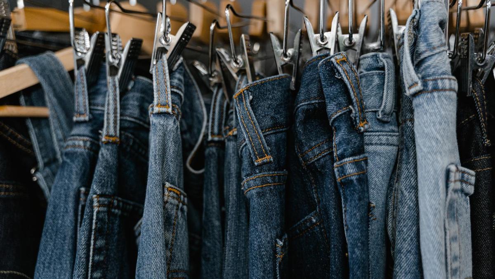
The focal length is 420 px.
What's the overall length of the belt loop at pixel (352, 88) in metres? No need to be exact. Leave out the unit.
=> 0.05
how far away is the silver metal clip at pixel (287, 57) from the belt loop at pixel (352, 88)
Answer in metres. No need to be exact. Leave out the unit.
=> 0.08
How far is the belt loop at pixel (352, 88) from me, looking through this camera in metres? No need to be exact. Leave out the unit.
=> 0.28
